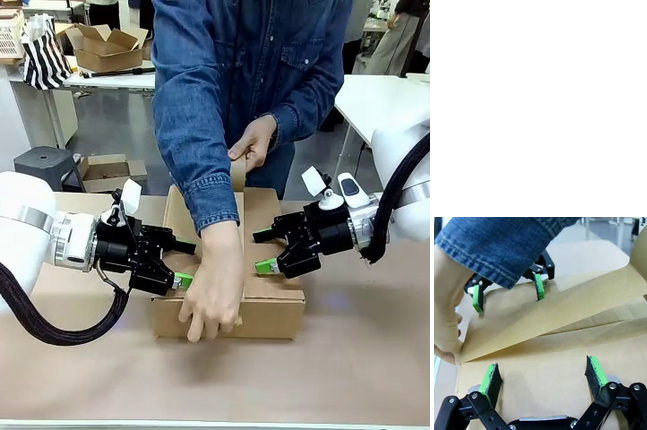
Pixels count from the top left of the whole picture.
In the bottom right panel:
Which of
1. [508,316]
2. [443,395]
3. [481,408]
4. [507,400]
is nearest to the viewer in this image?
[481,408]

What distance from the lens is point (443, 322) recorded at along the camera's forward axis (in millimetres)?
144

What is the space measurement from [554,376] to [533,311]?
0.293 ft

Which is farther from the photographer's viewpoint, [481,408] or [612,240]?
[612,240]

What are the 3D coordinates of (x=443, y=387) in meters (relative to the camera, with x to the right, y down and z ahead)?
(-0.196, 0.129, 0.270)

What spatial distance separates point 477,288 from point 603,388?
207mm

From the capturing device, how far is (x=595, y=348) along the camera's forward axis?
0.524 ft

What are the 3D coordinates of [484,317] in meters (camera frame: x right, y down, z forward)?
(-0.080, -0.009, 0.222)

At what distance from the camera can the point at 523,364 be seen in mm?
160

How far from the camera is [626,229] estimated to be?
331.5 cm

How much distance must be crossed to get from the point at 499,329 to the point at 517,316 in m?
0.03

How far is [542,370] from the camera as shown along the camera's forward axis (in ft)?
0.50

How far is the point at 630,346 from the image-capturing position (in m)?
0.15

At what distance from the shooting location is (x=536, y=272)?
234 millimetres

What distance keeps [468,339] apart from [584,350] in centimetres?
14.6

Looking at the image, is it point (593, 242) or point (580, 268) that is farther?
point (593, 242)

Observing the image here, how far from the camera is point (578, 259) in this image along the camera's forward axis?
0.53 meters

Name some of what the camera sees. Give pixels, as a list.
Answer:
- brown tape strip (571,310)
